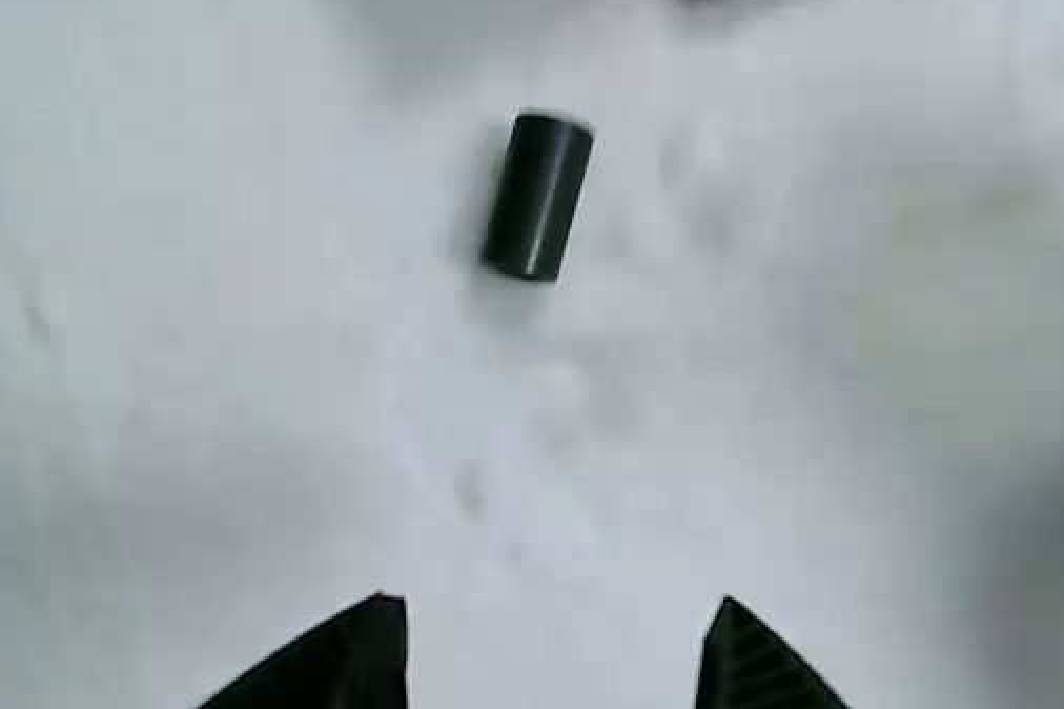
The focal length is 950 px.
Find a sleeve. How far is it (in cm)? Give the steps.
Position in the image: (533, 196)
Opposite edges: (516, 278), (558, 115)
Span in the image = √((558 − 516)² + (278 − 115)²) = 168 px
Real span ≈ 3.7 cm
Depth = focal length × real span / span in the image = 950 × 3.7 / 168 = 20.9 cm
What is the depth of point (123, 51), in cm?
24.3
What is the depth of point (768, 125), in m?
0.23
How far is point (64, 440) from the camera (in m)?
0.24
